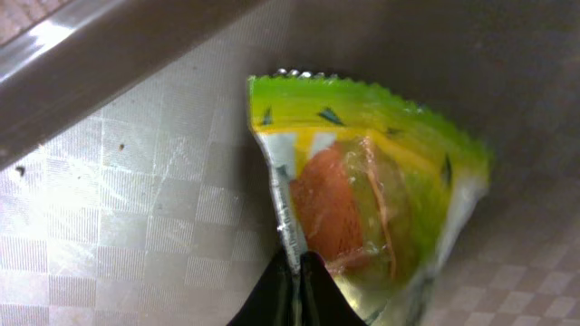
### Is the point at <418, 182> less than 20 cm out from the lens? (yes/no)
Yes.

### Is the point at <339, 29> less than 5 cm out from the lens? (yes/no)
No.

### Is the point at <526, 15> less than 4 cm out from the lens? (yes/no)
No.

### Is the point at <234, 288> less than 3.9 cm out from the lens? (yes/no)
No.

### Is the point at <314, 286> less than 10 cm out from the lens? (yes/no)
Yes.

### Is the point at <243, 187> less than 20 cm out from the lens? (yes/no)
Yes.

